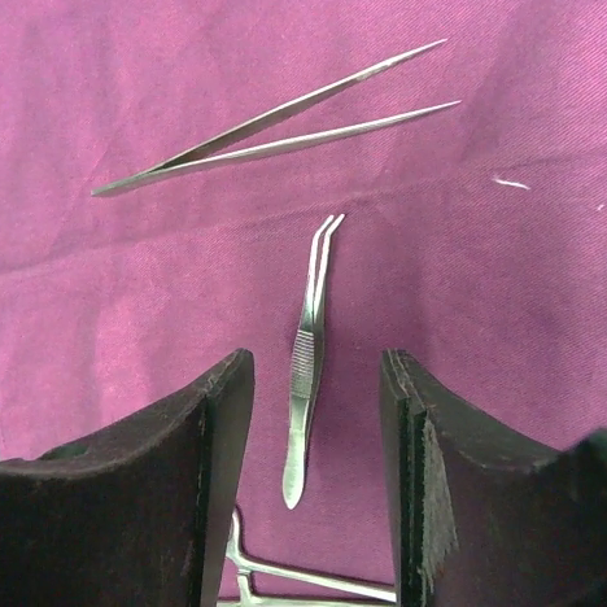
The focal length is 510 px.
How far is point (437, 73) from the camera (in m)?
0.14
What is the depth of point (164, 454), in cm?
7.2
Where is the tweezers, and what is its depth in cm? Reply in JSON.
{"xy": [308, 350], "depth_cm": 16.5}
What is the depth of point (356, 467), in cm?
16.6
